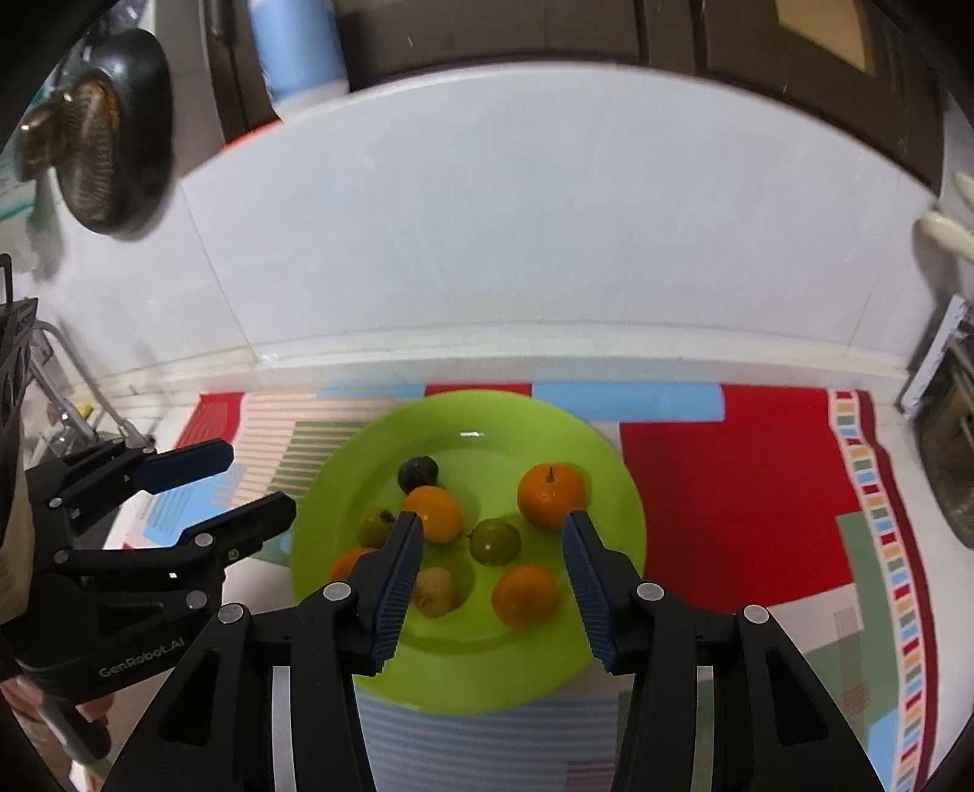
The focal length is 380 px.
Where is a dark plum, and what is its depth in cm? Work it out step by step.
Position in the image: (419, 474)
Edge pixels: (397, 479), (438, 467)
Size in the image = sqrt((438 - 397)**2 + (479 - 467)**2) = 43 px
Real size ~ 2.8 cm
Depth = focal length * real size / size in the image = 380 * 2.8 / 43 = 24.7 cm
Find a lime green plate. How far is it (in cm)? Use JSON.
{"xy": [584, 439], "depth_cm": 24.2}
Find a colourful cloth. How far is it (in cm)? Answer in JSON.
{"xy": [737, 487], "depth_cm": 21.7}
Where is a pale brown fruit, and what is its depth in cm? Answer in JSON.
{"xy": [436, 591], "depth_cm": 17.5}
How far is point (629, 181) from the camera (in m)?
0.182
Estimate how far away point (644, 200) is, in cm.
19.0
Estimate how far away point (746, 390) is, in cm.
25.7
